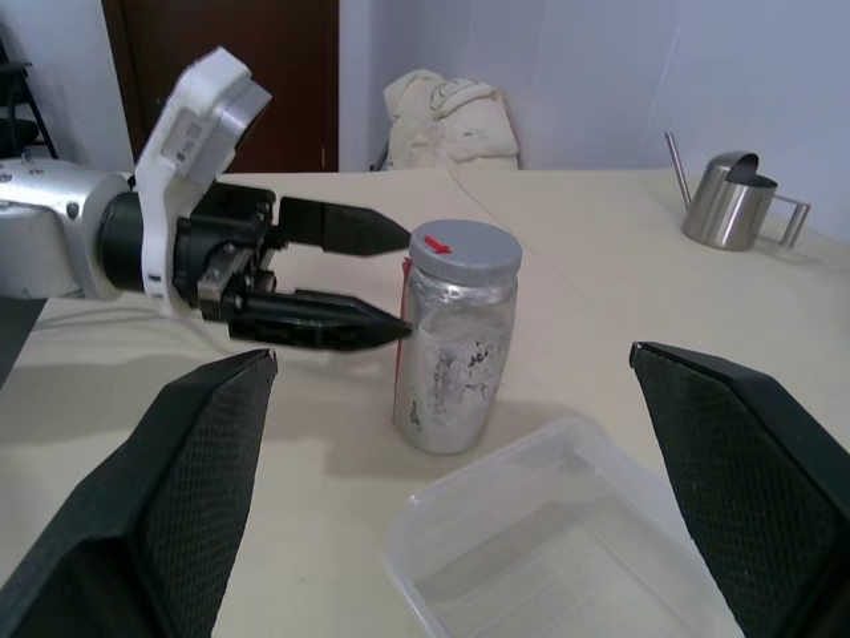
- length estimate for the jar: 12 centimetres.
